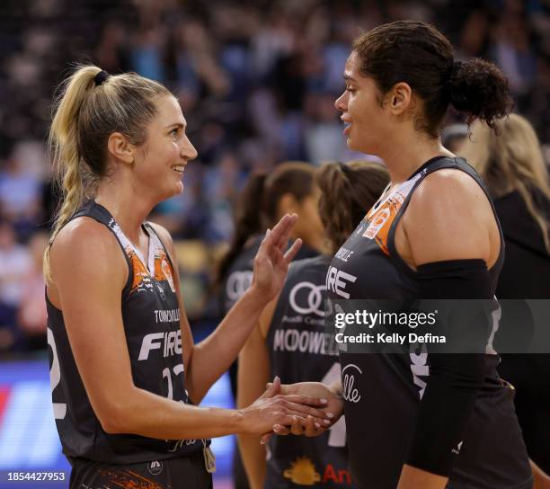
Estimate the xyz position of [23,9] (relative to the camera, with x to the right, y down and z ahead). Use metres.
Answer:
(-3.59, -3.36, 11.75)

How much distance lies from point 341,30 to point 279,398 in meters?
10.0

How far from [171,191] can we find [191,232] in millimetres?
6945

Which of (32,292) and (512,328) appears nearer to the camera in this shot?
(512,328)

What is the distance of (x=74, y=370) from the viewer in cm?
232

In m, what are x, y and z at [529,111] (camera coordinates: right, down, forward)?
(3.27, -1.70, 10.55)

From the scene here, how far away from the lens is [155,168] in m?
2.43

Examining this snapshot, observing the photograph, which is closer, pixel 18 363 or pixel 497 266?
pixel 497 266

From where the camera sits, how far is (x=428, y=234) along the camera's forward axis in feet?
6.67

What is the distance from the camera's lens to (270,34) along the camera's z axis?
37.9 ft

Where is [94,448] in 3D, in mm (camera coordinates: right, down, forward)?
(-498, 563, 2275)

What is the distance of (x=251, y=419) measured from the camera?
2320 mm

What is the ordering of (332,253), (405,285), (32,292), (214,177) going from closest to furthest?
(405,285), (332,253), (32,292), (214,177)

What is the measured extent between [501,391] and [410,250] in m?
0.50

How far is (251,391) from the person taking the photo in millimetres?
3246

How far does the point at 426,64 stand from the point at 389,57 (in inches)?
4.0

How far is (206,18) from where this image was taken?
11.7 meters

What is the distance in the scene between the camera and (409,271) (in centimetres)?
212

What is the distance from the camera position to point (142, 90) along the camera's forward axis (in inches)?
97.2

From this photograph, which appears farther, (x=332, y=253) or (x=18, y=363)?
(x=18, y=363)

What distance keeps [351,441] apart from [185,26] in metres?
9.72

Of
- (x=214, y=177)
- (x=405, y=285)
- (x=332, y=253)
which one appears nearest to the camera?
(x=405, y=285)

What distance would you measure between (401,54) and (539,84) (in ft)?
31.1
